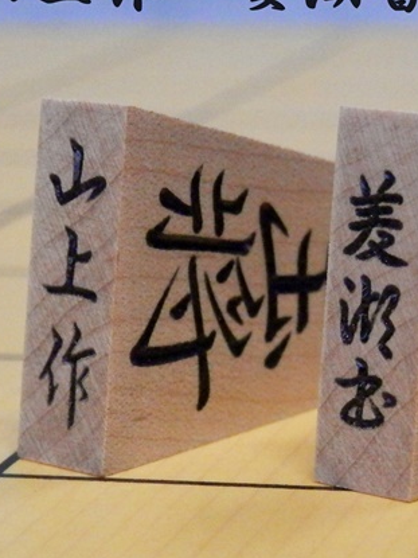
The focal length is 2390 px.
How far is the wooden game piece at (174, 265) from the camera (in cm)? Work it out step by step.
Edge pixels: (118, 105), (118, 473)
Physical size ≈ 3.1 cm
Size in pixels = 473 - 105 = 368 px
Depth = focal length * physical size / size in pixels = 2390 * 3.1 / 368 = 20.1 cm
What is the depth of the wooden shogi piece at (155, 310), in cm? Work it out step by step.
Edge pixels: (118, 105), (118, 473)
Physical size ≈ 3.1 cm
Size in pixels = 473 - 105 = 368 px
Depth = focal length * physical size / size in pixels = 2390 * 3.1 / 368 = 20.1 cm
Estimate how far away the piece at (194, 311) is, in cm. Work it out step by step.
Edge pixels: (115, 105), (115, 474)
Physical size ≈ 3.1 cm
Size in pixels = 474 - 105 = 369 px
Depth = focal length * physical size / size in pixels = 2390 * 3.1 / 369 = 20.1 cm
